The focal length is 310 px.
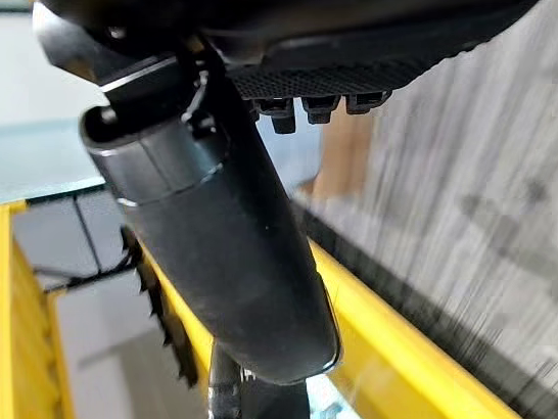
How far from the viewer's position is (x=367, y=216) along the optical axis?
93.4 centimetres

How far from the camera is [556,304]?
56.7cm

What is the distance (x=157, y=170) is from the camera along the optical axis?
0.205 ft

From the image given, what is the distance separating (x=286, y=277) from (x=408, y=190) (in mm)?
783

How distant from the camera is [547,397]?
613 millimetres

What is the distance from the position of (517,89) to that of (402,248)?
456mm

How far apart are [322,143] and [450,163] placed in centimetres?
29.8

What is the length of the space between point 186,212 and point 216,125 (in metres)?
0.020

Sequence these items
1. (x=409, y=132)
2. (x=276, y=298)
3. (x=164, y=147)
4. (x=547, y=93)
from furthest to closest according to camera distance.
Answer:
(x=409, y=132)
(x=547, y=93)
(x=276, y=298)
(x=164, y=147)

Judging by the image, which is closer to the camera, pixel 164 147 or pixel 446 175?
pixel 164 147

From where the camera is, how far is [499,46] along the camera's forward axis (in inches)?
21.65

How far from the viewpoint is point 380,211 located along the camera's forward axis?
885 millimetres

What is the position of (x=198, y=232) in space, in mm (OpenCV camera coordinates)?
(-18, 5, 71)

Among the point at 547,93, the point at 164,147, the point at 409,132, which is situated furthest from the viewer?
the point at 409,132

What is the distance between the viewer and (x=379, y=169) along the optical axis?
85.4 cm

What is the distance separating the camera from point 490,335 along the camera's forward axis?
0.690 metres

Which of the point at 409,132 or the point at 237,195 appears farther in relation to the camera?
the point at 409,132

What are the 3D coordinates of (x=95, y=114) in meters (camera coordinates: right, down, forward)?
(-0.038, -0.020, 0.065)

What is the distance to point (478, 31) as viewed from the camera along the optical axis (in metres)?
0.051

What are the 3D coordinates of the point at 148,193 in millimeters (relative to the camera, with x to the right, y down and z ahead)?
(-27, -3, 65)

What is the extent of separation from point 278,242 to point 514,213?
2.270 feet

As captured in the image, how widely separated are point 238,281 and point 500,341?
0.828 m

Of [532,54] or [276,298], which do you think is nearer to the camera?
[276,298]
